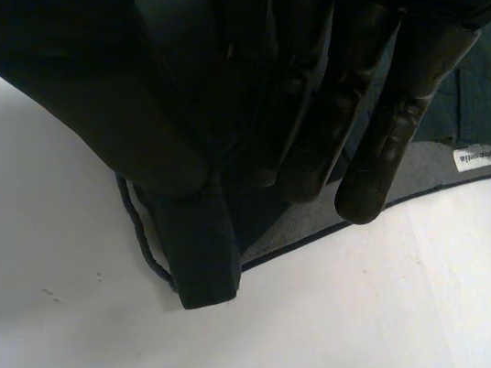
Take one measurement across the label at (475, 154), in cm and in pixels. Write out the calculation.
Actual span ~ 1.9 cm
Edge pixels: (474, 145), (479, 168)
Apparent span = sqrt((479 - 474)**2 + (168 - 145)**2) = 24 px
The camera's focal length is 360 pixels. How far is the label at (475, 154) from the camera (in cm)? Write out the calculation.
Depth = focal length * actual span / apparent span = 360 * 1.9 / 24 = 28.5 cm
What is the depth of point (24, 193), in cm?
12.2
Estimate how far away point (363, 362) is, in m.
0.190
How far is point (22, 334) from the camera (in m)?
0.116
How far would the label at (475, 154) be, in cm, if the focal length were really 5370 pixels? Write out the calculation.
Depth = focal length * actual span / apparent span = 5370 * 1.9 / 24 = 425.1 cm
